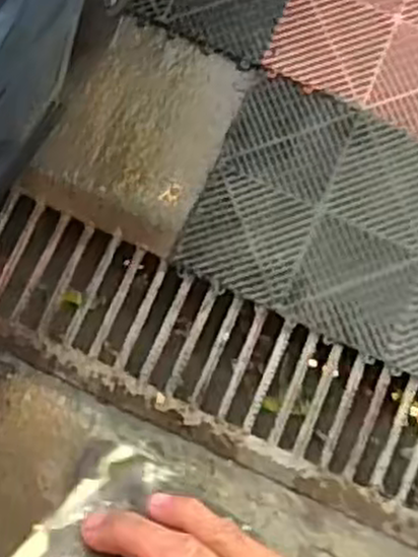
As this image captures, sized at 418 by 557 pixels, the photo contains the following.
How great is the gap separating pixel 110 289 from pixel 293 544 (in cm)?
50.2

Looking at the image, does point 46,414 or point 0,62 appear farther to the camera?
point 46,414

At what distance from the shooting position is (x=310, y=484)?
1.373m

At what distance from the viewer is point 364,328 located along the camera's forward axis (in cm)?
140.7

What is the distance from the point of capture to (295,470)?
137.3 centimetres

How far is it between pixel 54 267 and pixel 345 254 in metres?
0.517

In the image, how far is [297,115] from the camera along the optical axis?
4.690 ft

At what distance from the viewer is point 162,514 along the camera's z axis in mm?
374

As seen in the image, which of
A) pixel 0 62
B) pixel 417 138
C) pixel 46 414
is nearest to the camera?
pixel 0 62

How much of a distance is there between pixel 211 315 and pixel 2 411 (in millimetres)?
397

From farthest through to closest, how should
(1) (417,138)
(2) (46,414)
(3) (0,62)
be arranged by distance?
(1) (417,138) > (2) (46,414) > (3) (0,62)

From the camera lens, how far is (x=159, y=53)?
1404 millimetres

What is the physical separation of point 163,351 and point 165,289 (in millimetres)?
107

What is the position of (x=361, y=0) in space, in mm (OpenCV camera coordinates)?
(291, -535, 1482)

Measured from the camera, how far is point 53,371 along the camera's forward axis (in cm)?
132.5

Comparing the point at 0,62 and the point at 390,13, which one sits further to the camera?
the point at 390,13

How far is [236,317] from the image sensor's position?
4.557 feet

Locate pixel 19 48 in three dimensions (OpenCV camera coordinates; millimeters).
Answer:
(-201, -245, 779)

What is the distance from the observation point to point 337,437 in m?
1.399

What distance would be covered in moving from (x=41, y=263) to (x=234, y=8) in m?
0.608

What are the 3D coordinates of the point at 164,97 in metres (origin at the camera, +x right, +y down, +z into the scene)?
(-0.081, -0.334, 1.396)

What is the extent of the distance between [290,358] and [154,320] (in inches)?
9.66

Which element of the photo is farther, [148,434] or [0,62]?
[148,434]
